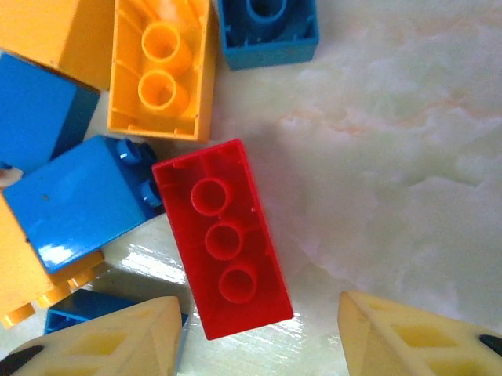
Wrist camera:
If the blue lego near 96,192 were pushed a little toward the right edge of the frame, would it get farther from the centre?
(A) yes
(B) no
(B) no
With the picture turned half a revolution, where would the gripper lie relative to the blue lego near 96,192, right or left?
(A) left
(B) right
(A) left
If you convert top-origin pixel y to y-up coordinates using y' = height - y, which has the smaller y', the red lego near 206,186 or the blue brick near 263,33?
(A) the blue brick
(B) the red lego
(B) the red lego
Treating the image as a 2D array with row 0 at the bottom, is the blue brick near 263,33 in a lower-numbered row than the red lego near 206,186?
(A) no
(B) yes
(A) no
